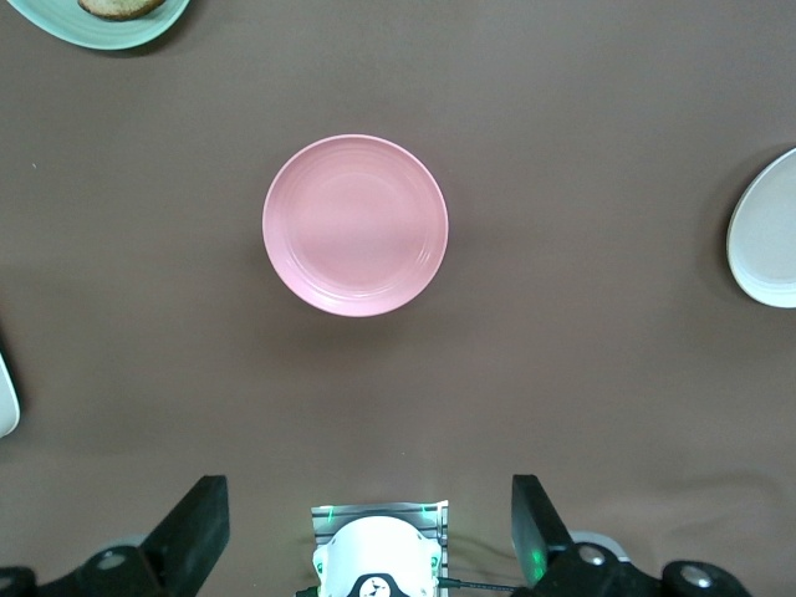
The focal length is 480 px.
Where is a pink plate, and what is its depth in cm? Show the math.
Position in the image: (355, 217)
Endpoints: (263, 225), (447, 225)
Size in pixels = 447 - 263 = 184 px
True size ~ 19.7 cm
Depth = focal length * true size / size in pixels = 480 * 19.7 / 184 = 51.4 cm
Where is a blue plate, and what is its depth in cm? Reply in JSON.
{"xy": [95, 27], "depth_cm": 44.9}
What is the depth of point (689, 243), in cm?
56.2
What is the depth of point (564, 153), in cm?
52.0
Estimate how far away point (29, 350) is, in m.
0.570
